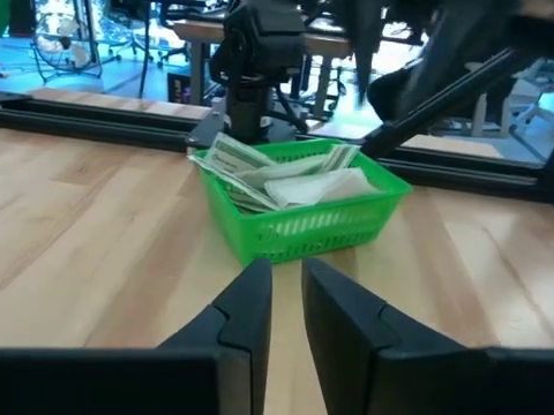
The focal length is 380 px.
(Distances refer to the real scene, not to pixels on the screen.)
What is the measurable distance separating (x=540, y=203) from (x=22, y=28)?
4.91 metres

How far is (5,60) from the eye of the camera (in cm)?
360.5

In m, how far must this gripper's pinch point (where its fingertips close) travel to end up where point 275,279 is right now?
0.18

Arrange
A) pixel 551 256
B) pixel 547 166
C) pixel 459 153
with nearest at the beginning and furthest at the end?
pixel 551 256 → pixel 547 166 → pixel 459 153

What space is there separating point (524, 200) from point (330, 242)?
0.919ft

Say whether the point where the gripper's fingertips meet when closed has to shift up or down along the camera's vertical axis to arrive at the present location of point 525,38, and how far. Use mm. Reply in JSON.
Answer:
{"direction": "up", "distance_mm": 116}

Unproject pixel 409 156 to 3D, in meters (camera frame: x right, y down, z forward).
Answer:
(0.164, -0.064, 0.478)

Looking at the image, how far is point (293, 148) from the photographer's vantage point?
0.37 metres

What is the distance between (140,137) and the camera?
46.4cm

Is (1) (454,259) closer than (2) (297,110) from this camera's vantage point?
Yes

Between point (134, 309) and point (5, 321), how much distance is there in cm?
7.9

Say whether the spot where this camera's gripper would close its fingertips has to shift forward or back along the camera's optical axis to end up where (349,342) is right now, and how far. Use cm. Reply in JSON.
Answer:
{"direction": "back", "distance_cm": 4.0}

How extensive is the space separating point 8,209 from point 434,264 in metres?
0.38

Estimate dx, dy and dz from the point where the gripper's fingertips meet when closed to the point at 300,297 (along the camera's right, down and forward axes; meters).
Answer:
(0.013, 0.045, 0.161)

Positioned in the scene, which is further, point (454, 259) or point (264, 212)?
point (454, 259)

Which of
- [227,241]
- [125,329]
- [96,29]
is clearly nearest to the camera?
[125,329]

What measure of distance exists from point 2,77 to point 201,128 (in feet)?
13.02

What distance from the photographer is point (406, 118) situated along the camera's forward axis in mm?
418

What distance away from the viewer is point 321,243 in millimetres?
307

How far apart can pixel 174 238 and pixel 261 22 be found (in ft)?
0.73

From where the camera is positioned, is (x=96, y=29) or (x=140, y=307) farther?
(x=96, y=29)

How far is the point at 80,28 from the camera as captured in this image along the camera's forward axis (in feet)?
12.21

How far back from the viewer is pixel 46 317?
0.747 ft

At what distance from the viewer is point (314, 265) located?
0.10 m

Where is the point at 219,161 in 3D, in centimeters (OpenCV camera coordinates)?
(-5.0, -4.0, 32.4)

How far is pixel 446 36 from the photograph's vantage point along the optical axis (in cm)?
21.3

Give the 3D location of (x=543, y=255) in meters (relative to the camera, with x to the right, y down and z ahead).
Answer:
(0.241, 0.044, 0.352)
